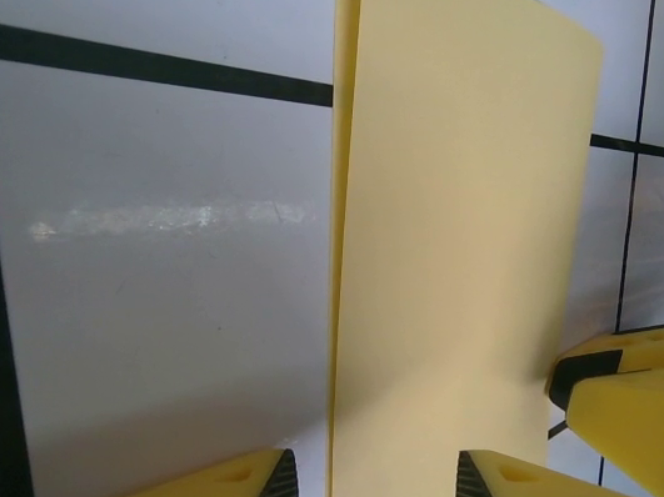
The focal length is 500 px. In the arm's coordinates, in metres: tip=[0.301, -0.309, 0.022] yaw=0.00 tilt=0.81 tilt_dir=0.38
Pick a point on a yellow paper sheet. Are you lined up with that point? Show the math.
Yellow paper sheet: at (477, 79)
Spot straight below the gripper: (334, 447)
Gap right in the picture ≈ 0.042 m
Gap up in the picture ≈ 0.079 m
Picture right, in the arm's axes = (cos(yaw), sin(yaw)) = (cos(0.00), sin(0.00)) = (1.000, 0.000)
Picture up, in the arm's axes = (-sin(yaw), cos(yaw)) = (0.000, 1.000)
Move = gap right × picture right + gap up × picture up = 0.042 × (1.000, 0.000) + 0.079 × (0.000, 1.000) = (0.042, 0.079) m
Target = tip + move = (0.301, -0.309) + (0.042, 0.079) = (0.343, -0.230) m
Distance to move = √(0.042² + 0.079²) = 0.089 m
Lined up (within 0.02 m)? 0.089 ≥ 0.02, so no
